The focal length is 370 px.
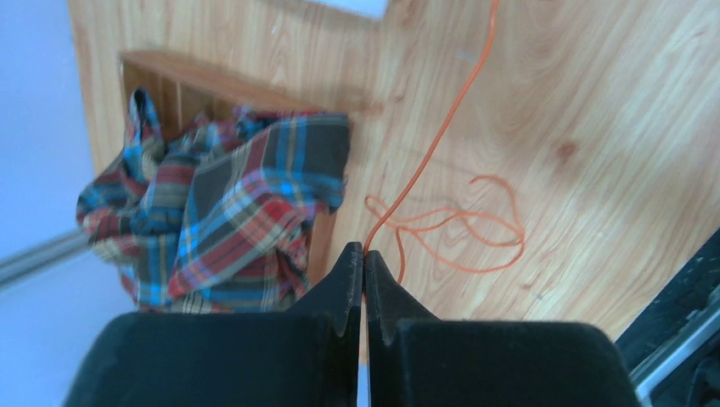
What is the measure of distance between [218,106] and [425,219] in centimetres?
23.5

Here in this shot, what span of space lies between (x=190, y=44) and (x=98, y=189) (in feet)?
0.61

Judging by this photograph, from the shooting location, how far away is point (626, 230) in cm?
28.6

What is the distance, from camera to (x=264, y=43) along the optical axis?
35.6 cm

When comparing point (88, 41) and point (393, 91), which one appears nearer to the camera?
point (393, 91)

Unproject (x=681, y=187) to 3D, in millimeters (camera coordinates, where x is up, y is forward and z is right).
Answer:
(14, 260, 226)

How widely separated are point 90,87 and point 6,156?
5.18 inches

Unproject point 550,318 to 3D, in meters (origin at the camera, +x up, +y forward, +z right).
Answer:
(-0.105, 0.342, 0.173)

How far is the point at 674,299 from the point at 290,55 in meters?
0.40

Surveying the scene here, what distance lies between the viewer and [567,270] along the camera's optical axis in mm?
318

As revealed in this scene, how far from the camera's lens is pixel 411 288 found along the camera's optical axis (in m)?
0.40

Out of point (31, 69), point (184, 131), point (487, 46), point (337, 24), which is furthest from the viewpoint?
point (31, 69)

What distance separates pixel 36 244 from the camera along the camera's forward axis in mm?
537

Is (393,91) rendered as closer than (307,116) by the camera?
No

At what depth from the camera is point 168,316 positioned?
0.113 ft

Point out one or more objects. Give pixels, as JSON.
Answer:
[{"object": "orange cable", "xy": [434, 145]}]

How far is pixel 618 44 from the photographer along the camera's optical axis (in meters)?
0.24

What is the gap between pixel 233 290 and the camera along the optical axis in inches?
12.05
